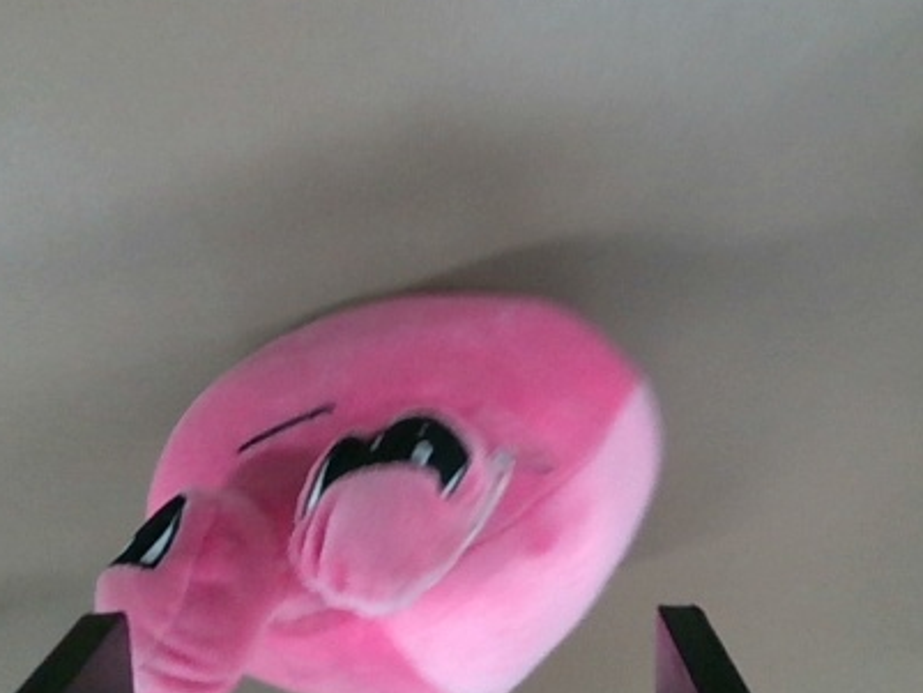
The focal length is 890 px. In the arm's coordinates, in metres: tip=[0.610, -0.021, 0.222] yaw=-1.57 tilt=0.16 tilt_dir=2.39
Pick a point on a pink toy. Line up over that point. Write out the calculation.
Pink toy: at (406, 493)
Where the gripper would land: (437, 478)
Error right in the image ≈ -0.007 m
Error up in the image ≈ -0.002 m
Image right, in the arm's axes = (cos(yaw), sin(yaw)) = (cos(-1.57), sin(-1.57)) = (0.001, -1.000)
Image up, in the arm's axes = (-sin(yaw), cos(yaw)) = (1.000, 0.001)
Move = error right × image right + error up × image up = -0.007 × (0.001, -1.000) + (-0.002) × (1.000, 0.001) = (-0.002, 0.007) m
Goal = tip + move = (0.610, -0.021) + (-0.002, 0.007) = (0.608, -0.014) m
Length of the move = √((-0.002)² + 0.007²) = 0.007 m
Lined up before the move (within 0.02 m)? 0.007 < 0.02, so yes
